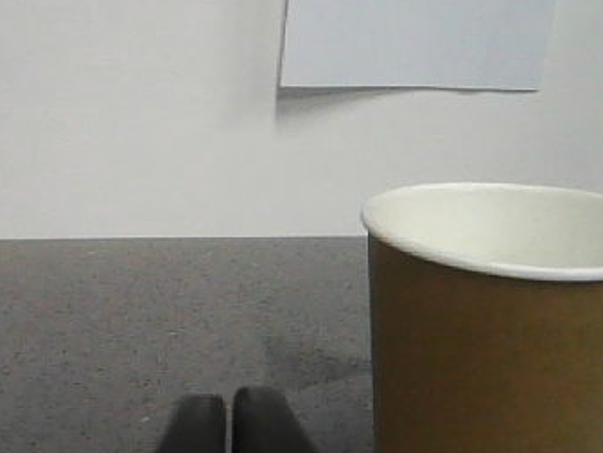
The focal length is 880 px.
The point at <234, 205> is how far from the camera?
~66.8 centimeters.
Along the viewing direction, how far away is the point at <356, 239>?
~67.9 centimeters.
How far into the scene is the point at <149, 49>, counting from the camera?
~62.4 centimeters.
